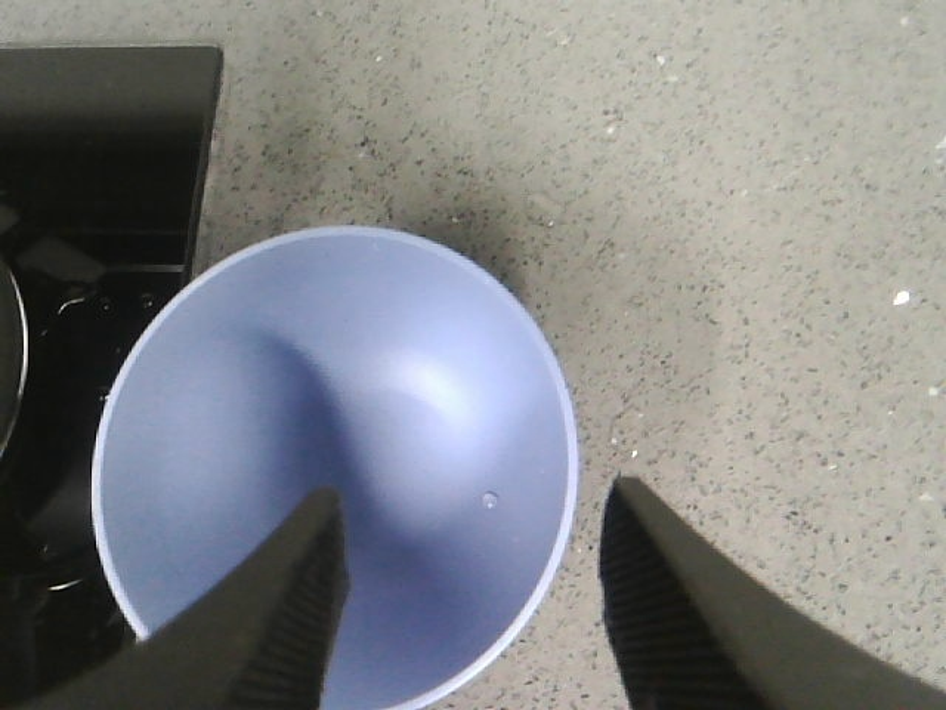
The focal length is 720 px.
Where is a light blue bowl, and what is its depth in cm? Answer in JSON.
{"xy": [359, 361], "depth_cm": 28.3}
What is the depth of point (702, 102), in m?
0.32
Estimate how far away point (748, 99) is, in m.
0.32
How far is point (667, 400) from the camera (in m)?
0.29
